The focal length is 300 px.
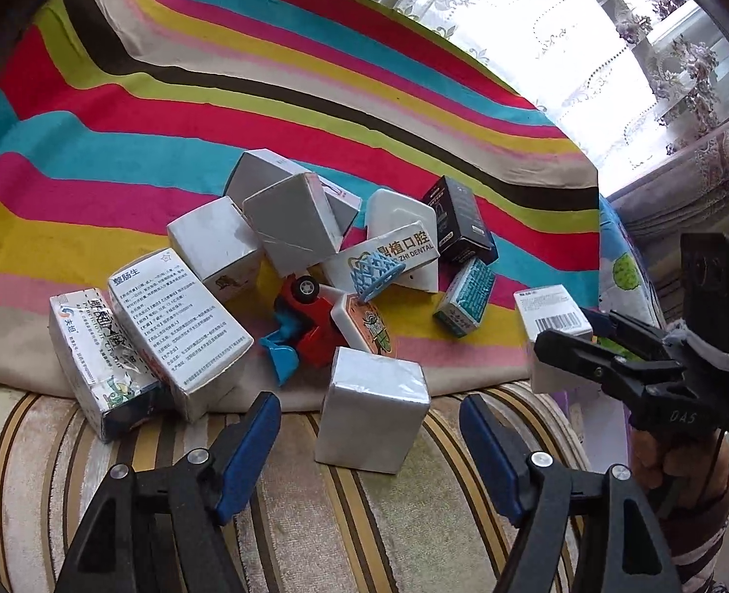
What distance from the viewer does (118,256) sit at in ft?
0.453

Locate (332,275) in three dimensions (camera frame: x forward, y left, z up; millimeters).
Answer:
(186, 20, 13)

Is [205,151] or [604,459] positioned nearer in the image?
[205,151]

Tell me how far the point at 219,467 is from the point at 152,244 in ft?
0.496

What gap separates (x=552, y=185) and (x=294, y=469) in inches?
21.95

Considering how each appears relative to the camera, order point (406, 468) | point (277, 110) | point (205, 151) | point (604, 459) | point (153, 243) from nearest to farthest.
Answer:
point (406, 468)
point (153, 243)
point (205, 151)
point (277, 110)
point (604, 459)

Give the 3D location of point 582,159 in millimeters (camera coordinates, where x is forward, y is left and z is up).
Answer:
(411, -404, 265)

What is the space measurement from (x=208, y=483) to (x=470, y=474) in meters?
0.128

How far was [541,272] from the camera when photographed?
37.6cm

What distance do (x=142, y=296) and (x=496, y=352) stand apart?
0.263 m

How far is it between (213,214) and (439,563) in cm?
19.7

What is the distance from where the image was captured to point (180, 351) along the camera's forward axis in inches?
3.83

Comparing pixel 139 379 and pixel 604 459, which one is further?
pixel 604 459

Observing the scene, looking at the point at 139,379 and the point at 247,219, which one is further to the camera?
the point at 247,219

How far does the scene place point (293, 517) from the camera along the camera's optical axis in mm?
89

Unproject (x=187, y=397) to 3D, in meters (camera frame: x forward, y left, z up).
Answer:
(0.091, 0.064, -0.035)

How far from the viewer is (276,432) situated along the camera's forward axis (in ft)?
0.328

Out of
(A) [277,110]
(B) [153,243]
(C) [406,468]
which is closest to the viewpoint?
(C) [406,468]

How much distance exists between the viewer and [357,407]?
10.8 centimetres

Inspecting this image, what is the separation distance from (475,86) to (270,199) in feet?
1.944

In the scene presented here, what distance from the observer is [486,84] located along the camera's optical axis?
1.608 feet

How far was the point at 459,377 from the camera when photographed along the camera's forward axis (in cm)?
21.3

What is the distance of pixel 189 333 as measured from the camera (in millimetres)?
104
